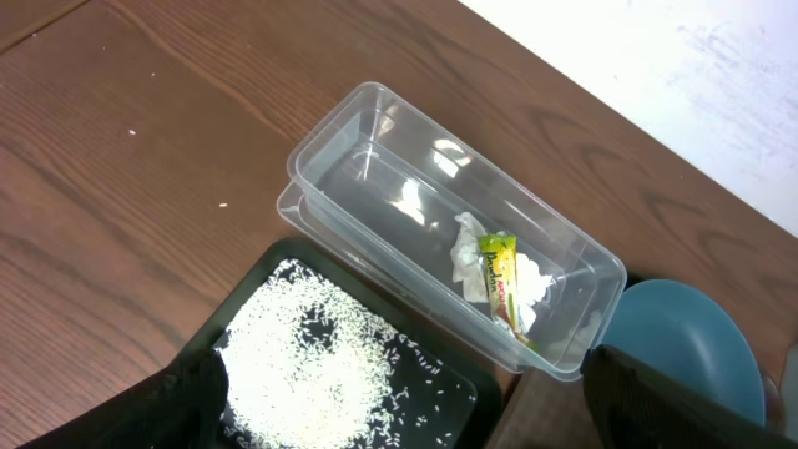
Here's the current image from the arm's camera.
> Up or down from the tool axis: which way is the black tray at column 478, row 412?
down
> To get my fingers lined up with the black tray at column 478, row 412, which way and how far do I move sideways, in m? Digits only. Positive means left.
-0.078
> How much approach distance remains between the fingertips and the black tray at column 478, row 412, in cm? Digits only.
21.5
